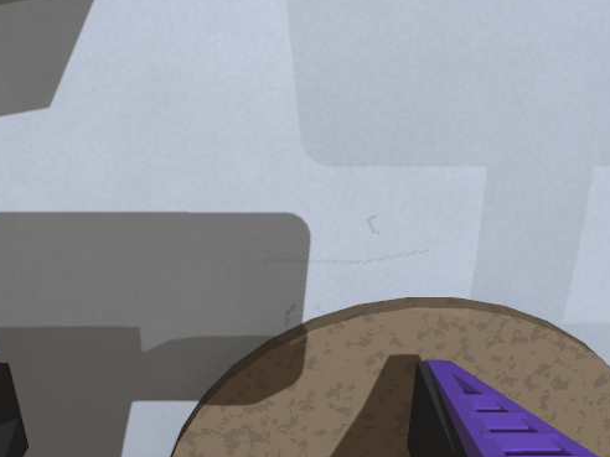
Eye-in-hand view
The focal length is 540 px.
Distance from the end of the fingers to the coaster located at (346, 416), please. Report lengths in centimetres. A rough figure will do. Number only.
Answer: 3
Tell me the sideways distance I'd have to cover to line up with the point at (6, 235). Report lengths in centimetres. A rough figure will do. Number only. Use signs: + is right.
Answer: -3
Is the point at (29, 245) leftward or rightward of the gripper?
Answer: left
